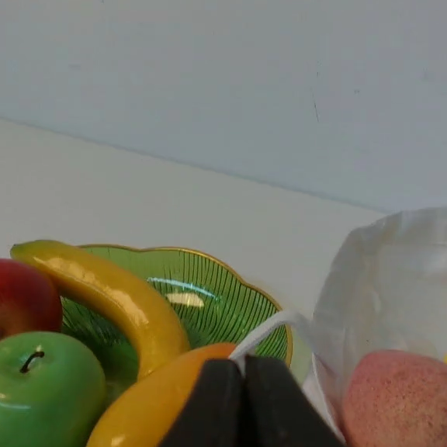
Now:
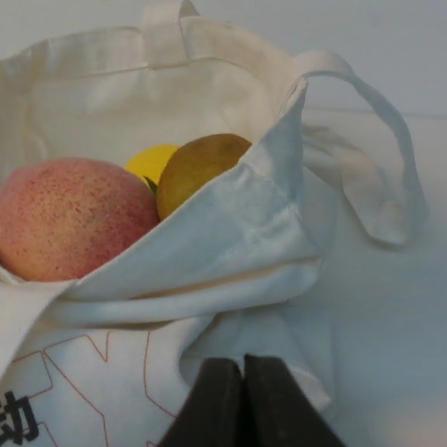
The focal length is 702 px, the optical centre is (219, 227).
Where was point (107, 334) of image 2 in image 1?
out of view
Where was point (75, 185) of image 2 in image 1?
[429, 396]
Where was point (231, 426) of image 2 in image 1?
on the gripper
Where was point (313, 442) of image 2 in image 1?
on the gripper
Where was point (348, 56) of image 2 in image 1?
out of view
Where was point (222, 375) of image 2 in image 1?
on the gripper
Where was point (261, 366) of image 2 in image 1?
on the gripper
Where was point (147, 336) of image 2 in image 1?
out of view
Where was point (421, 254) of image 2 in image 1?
out of view
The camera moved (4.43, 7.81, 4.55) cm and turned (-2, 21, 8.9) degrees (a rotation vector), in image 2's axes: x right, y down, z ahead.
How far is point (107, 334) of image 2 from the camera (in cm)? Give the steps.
Same point in image 1: out of view, so can't triangulate
Depth: about 25.1 cm
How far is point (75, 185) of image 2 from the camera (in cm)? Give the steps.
Same point in image 1: (429, 396)
Lens distortion: small
Without the rotation = (429, 396) rotated by (2, -21, -8.9) degrees = (186, 350)
Parallax in y = 350 - 185 = 165 px
Pixels from centre = 350 - 227 = 123 px
Depth = (focal length * move down - pixels from centre * move ahead) / parallax = (702 * 7.81 - 123 * 4.55) / 165 = (5482.62 - 559.65) / 165 = 4922.97 / 165 = 29.8 cm
